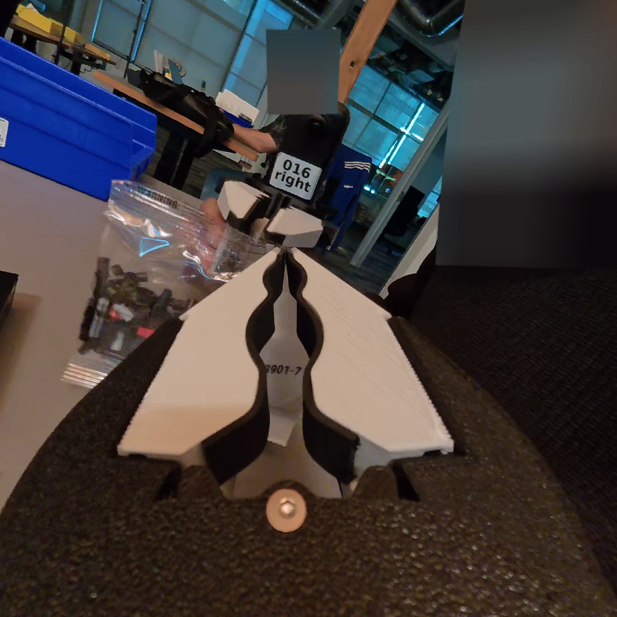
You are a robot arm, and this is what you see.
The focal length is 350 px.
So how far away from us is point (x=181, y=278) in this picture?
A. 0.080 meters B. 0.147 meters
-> B
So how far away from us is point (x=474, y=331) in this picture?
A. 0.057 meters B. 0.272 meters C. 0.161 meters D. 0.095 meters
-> B
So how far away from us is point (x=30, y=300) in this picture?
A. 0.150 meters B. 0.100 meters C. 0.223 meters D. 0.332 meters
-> C
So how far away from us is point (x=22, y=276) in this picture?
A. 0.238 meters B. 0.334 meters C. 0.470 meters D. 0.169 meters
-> A
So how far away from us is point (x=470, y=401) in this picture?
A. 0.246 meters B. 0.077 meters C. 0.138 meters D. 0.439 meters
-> B
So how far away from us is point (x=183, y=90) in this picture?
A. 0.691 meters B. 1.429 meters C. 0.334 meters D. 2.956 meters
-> B
